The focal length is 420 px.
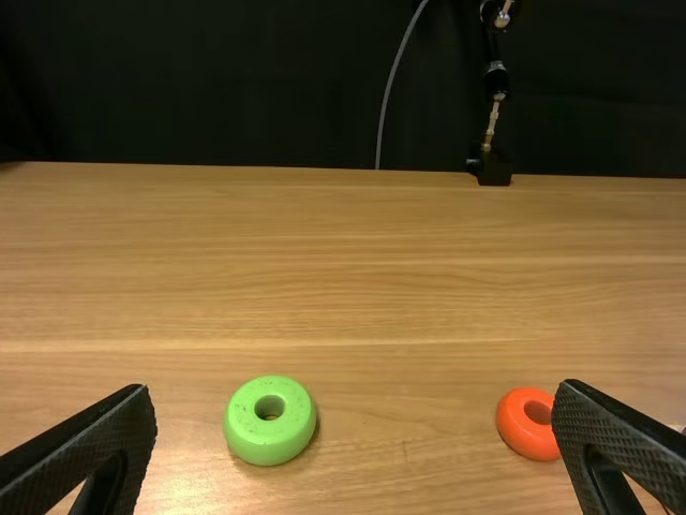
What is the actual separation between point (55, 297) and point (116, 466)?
32.8 centimetres

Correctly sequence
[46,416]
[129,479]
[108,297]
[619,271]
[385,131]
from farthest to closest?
1. [385,131]
2. [619,271]
3. [108,297]
4. [46,416]
5. [129,479]

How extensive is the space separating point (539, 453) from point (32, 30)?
0.758 m

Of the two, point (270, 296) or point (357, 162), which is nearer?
point (270, 296)

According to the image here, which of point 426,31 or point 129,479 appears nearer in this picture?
point 129,479

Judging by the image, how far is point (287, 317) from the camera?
1.088ft

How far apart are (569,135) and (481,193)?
0.910 ft

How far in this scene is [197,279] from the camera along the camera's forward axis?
0.365m

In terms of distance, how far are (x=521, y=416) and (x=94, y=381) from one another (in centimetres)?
26.6

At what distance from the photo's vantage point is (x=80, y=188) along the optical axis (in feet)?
1.641

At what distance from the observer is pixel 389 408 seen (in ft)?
0.870

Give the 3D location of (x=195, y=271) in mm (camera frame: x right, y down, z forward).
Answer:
(-135, 15, 374)

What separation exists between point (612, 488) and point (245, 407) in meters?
0.203

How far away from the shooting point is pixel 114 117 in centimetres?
63.8

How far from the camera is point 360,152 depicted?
703 millimetres

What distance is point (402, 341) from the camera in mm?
317

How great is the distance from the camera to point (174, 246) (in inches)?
16.03

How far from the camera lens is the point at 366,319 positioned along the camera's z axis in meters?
0.336

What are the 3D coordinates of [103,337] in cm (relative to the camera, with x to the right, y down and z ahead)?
(-17.5, 5.9, 30.0)

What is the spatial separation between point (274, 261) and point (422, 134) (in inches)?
15.97

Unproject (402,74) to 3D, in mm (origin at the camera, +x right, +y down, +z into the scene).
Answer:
(85, -277, 638)

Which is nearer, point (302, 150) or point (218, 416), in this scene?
point (218, 416)

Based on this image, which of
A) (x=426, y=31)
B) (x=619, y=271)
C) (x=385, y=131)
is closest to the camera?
(x=619, y=271)
